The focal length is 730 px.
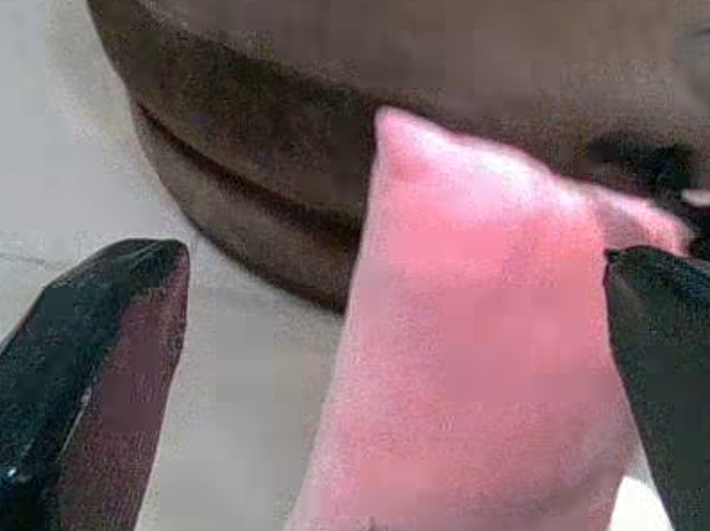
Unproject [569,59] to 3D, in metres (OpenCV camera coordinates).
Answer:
(0.130, -0.124, 0.432)

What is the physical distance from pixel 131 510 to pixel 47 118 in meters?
0.916

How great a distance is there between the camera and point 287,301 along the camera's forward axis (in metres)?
0.744

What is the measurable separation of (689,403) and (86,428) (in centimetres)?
6.3

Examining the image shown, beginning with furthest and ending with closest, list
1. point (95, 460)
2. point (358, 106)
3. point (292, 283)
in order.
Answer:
point (292, 283), point (358, 106), point (95, 460)

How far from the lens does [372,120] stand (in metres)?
0.468

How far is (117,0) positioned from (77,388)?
1.755 feet

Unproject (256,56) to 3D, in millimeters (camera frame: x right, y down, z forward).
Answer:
(-65, -138, 469)

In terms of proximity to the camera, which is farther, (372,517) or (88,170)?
(88,170)

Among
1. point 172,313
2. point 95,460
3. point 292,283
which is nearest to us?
point 95,460

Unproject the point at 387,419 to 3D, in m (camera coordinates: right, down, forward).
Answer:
(0.021, 0.099, 0.481)

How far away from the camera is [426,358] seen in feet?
1.505

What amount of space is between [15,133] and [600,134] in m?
0.724

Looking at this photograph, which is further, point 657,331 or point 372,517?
point 372,517

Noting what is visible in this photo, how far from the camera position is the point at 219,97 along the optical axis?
0.520m

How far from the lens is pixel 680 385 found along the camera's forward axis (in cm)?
8.5

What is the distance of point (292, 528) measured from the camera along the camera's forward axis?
1.819 ft

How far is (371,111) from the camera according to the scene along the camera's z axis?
463mm

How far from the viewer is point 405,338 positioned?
46.2 cm

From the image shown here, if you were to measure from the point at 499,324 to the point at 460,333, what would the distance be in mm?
24

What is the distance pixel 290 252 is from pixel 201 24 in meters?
0.244

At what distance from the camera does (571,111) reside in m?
0.438
